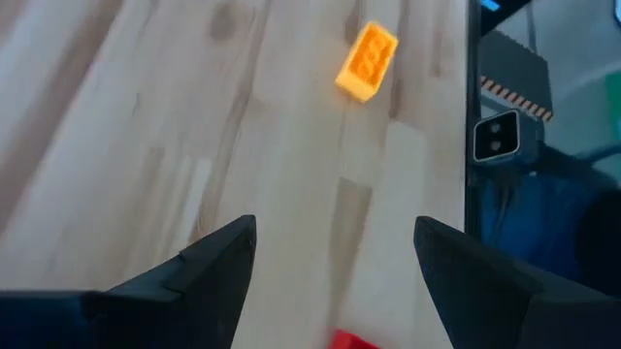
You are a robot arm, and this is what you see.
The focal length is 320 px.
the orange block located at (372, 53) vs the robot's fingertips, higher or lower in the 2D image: higher
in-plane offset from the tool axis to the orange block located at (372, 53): right by 1.6 inches / up by 2.5 inches
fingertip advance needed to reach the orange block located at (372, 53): 7.6 inches
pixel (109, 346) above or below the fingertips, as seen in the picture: below
